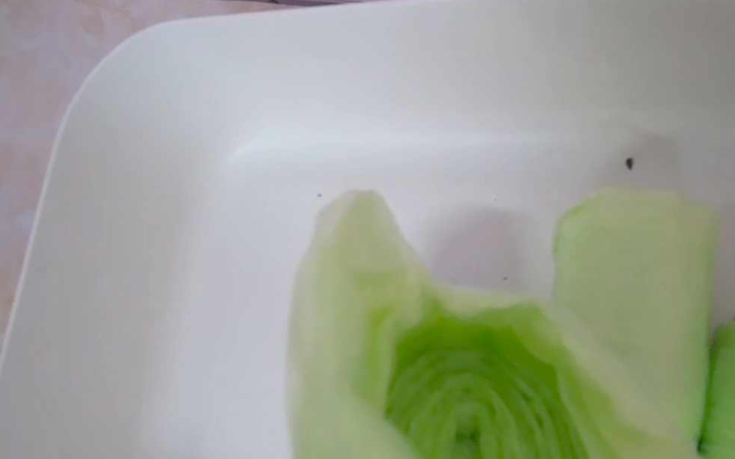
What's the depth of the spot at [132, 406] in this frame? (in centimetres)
26.0
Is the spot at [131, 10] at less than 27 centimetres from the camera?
no
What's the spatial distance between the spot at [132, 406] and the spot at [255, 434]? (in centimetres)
6.4
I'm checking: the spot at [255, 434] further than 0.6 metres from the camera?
no
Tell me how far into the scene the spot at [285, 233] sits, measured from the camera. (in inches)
10.4
